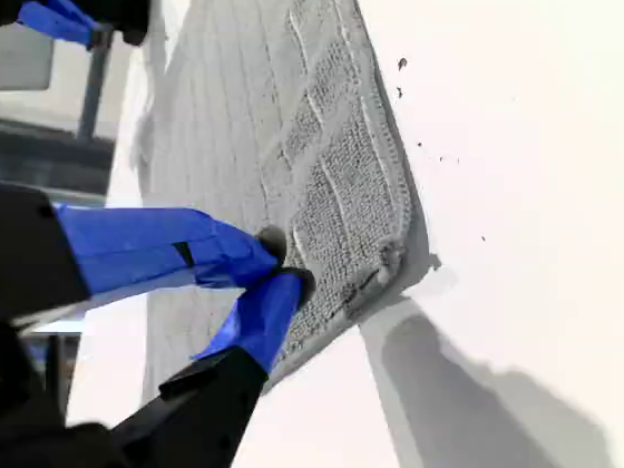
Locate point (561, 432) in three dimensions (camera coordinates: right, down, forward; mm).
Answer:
(46, 37, 92)

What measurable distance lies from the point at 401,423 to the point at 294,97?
0.127 meters

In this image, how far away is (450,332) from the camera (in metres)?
0.117

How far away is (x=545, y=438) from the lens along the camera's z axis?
9.5 cm

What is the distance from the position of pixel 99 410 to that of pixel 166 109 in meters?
0.316

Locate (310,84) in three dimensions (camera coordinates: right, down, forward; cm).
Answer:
(-0.1, -5.6, 18.6)

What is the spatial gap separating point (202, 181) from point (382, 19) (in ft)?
0.578

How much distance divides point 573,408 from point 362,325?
0.065m

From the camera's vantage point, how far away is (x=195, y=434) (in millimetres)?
83

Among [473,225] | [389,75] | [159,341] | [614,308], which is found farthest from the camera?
[159,341]

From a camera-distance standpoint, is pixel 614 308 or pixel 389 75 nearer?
pixel 614 308

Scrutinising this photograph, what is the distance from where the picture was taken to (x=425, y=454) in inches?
4.74

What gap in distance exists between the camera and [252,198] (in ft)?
0.740

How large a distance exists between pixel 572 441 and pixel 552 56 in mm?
75

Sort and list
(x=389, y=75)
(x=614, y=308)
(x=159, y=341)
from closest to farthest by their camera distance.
(x=614, y=308)
(x=389, y=75)
(x=159, y=341)

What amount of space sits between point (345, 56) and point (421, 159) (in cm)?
5.5

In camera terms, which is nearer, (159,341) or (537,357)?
(537,357)

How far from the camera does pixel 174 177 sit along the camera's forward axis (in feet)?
1.201

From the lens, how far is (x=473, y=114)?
0.389ft

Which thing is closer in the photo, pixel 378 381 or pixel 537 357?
pixel 537 357

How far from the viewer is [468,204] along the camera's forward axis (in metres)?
0.117

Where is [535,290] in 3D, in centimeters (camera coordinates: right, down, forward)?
(4.5, 1.1, 10.0)

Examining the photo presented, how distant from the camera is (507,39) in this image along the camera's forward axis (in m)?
0.112
